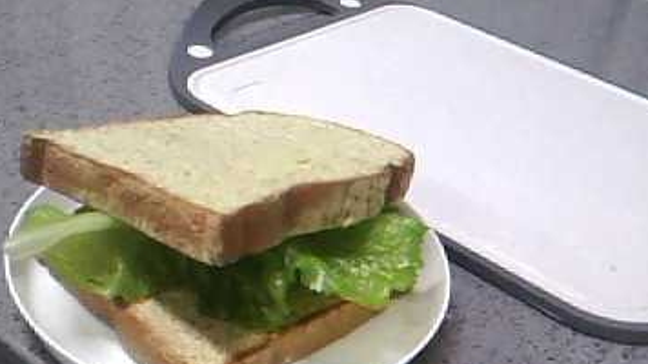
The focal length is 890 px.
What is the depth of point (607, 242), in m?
0.442
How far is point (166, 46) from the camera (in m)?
0.577
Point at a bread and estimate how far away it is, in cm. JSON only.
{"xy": [221, 184], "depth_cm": 31.6}
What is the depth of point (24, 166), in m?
0.352
